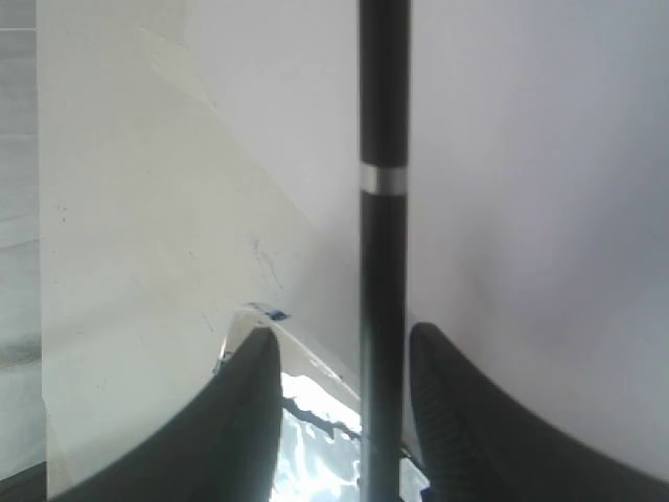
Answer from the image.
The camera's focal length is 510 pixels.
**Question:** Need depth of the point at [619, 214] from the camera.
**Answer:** About 10.4 cm.

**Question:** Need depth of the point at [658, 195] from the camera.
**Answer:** About 9.8 cm.

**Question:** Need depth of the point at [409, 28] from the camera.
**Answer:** About 13.0 cm.

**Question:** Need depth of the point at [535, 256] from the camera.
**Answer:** About 12.1 cm.

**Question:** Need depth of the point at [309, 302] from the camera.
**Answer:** About 20.1 cm.

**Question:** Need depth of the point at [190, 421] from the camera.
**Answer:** About 8.1 cm.

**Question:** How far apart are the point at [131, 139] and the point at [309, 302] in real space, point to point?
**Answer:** About 18.1 cm.

